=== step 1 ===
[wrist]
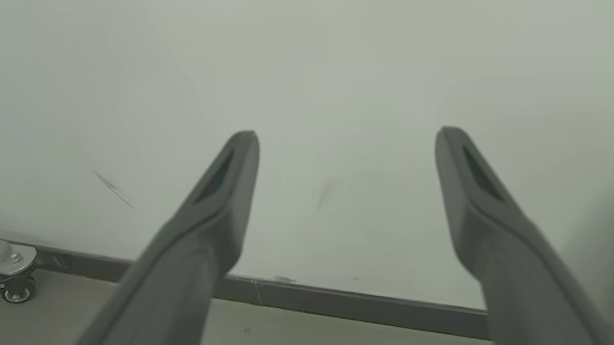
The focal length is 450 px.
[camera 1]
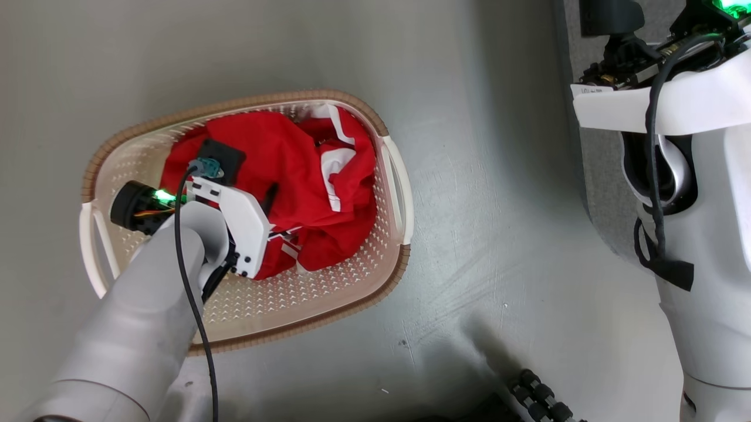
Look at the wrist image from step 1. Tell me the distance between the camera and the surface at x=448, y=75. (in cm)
32.3 centimetres
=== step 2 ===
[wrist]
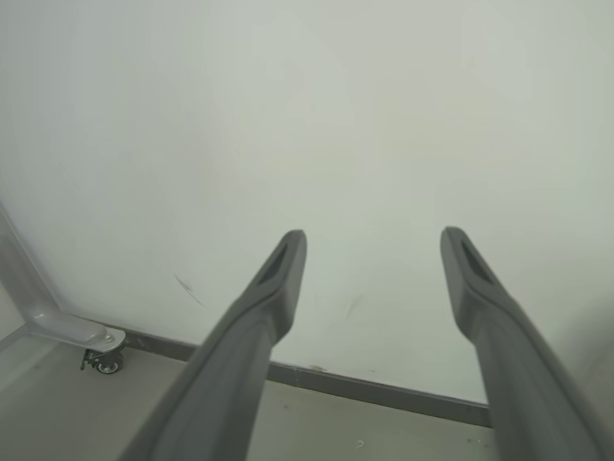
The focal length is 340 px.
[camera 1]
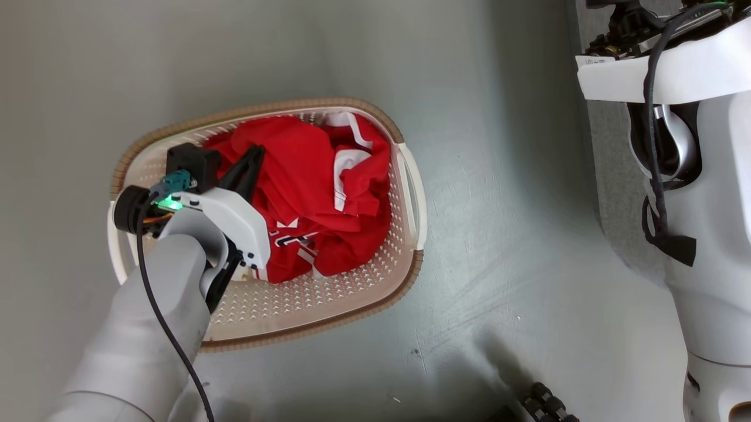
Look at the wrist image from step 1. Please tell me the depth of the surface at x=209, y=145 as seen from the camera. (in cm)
44.1 centimetres
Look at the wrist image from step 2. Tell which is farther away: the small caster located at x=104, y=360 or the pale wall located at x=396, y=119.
The small caster
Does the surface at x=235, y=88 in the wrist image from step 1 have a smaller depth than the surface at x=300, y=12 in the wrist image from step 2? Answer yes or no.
No
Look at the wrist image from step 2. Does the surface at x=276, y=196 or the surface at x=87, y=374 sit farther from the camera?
The surface at x=87, y=374
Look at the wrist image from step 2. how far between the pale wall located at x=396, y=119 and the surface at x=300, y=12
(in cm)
11.4 centimetres
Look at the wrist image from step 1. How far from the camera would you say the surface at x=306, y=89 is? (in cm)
36.8 centimetres
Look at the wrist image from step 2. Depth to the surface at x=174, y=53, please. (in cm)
33.9 centimetres
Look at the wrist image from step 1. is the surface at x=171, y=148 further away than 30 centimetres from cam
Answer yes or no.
Yes
